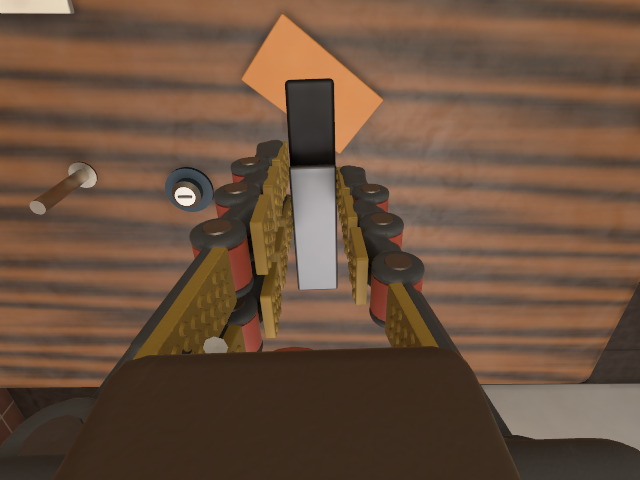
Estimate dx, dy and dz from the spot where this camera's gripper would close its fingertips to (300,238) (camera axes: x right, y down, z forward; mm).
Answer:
(-7, 15, 28)

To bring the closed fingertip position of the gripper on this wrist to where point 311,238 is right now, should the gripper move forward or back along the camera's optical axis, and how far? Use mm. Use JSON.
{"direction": "forward", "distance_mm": 28}

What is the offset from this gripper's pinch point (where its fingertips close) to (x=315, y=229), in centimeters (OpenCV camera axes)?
(0.1, 1.1, 2.5)

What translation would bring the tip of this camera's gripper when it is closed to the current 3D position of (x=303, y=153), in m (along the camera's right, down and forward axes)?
(-0.005, -0.025, 0.015)

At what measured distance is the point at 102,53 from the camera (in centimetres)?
41.9

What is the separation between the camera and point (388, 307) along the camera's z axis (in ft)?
0.347

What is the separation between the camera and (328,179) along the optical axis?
0.589 ft

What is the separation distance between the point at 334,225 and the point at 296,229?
19 millimetres

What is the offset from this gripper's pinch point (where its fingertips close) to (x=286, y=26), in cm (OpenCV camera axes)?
(-3.1, -20.4, 23.2)

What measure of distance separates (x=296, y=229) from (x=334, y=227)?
1.9cm

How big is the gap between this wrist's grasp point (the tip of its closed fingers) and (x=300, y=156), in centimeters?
2.9

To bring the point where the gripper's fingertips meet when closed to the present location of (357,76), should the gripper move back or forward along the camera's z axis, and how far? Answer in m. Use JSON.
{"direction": "forward", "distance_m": 0.266}

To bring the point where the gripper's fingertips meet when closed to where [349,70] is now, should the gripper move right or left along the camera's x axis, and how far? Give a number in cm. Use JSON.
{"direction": "right", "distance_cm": 3.5}

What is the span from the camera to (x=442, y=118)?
45.9 cm

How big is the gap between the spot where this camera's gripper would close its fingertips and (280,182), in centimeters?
2.7

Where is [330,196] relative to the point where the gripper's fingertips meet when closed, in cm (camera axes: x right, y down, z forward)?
(0.8, -0.5, 1.6)

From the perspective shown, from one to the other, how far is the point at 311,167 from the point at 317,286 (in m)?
0.068

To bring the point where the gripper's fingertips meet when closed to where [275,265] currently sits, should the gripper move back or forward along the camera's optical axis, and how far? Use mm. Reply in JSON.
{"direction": "back", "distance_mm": 33}

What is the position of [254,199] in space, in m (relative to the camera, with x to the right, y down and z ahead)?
(-0.020, -0.012, 0.119)

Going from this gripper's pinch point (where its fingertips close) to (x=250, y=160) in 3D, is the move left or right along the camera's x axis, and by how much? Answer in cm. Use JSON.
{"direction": "left", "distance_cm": 2.4}
